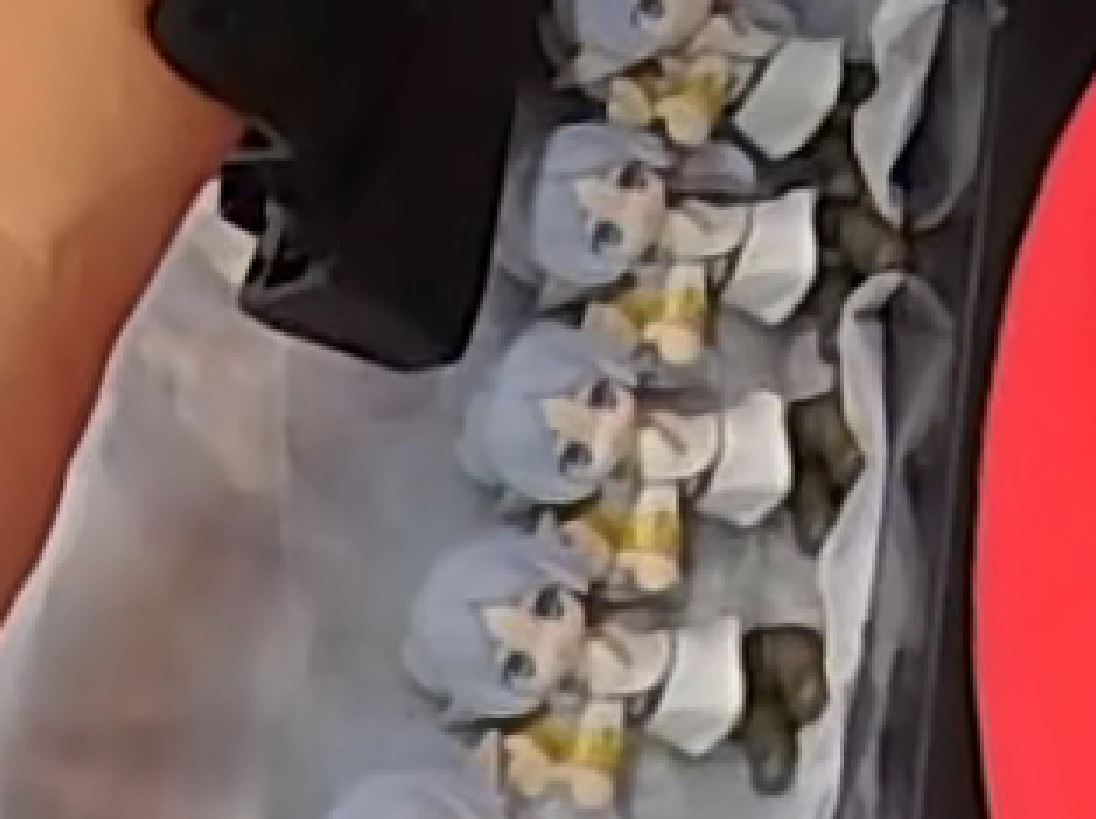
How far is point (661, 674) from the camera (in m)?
0.36
